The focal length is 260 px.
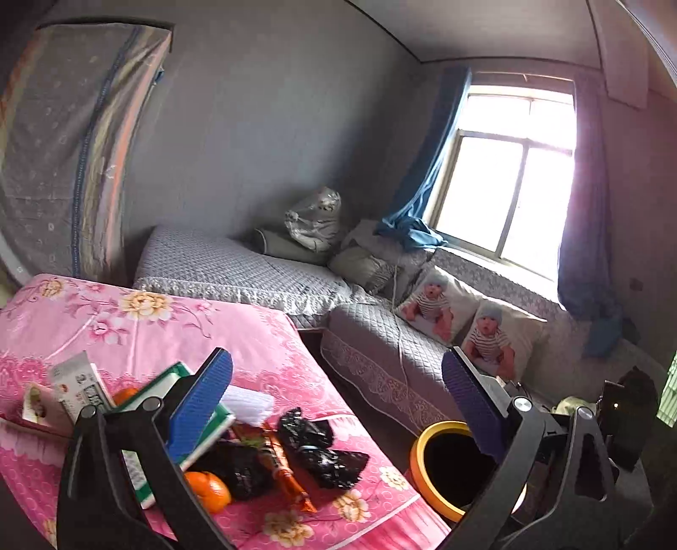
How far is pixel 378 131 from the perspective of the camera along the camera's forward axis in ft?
7.52

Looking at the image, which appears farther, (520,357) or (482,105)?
(482,105)

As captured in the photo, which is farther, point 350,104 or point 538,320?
point 350,104

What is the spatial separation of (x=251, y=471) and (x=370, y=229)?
6.652ft

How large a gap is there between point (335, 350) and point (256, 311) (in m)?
0.69

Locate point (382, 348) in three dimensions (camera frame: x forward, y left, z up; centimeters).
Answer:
(104.6, -18.4, -30.7)

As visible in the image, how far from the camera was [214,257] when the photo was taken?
128.9 cm

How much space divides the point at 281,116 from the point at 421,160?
1.16 m

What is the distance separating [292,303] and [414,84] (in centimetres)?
272.1

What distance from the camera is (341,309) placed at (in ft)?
4.20

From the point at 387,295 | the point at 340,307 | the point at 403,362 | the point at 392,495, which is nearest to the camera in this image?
the point at 392,495

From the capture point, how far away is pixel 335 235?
214.5 cm

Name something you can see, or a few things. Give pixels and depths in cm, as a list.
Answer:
- pink flowered tabletop (140, 330): 37.0 cm

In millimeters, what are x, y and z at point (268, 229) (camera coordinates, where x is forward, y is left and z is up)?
(2041, 569, 367)

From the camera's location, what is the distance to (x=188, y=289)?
88.1 cm

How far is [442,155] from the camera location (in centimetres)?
182.2

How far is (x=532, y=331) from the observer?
3.309 feet

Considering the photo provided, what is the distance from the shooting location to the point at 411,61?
211.6 centimetres
